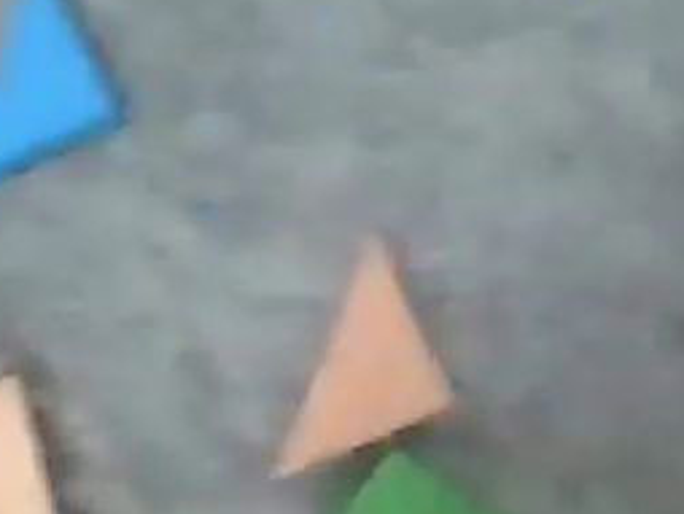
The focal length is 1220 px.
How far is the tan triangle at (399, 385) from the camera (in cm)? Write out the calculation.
Actual size ≈ 2.6 cm
Edge pixels: (322, 355), (452, 406)
Size in pixels = √((452 - 322)² + (406 - 355)²) = 140 px
Depth = focal length × actual size / size in pixels = 1220 × 2.6 / 140 = 22.7 cm
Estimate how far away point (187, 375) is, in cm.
23.0
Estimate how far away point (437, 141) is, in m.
0.24
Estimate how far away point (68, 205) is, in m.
0.23
